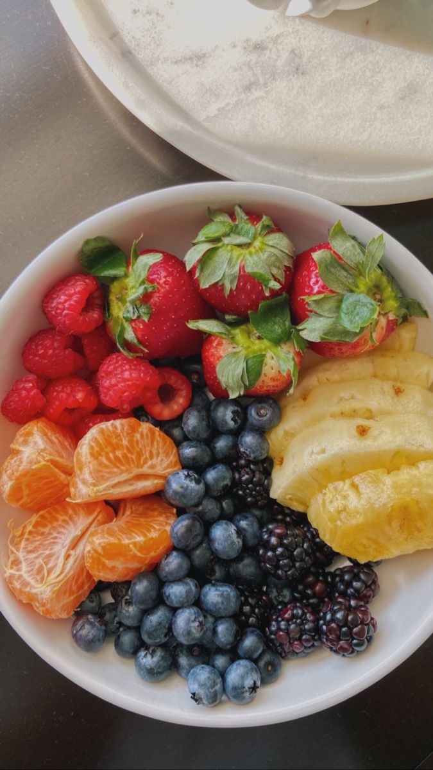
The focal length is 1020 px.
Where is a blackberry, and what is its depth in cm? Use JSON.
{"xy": [346, 627], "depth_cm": 33.2}
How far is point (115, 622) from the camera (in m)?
0.352
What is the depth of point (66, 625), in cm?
35.3
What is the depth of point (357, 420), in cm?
33.9
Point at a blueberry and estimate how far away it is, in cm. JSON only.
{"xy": [242, 681], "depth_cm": 33.5}
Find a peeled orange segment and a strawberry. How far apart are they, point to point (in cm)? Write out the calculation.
Peeled orange segment: pixel (54, 557), depth: about 34.3 cm
Strawberry: pixel (348, 296), depth: about 32.3 cm
Difference in the image plane: about 12.9 cm
Depth difference = 34.3 - 32.3 = 2.0 cm
Distance = sqrt(difference in the image plane^2 + depth difference^2) = sqrt(12.9^2 + 2.0^2) = 13.1 cm
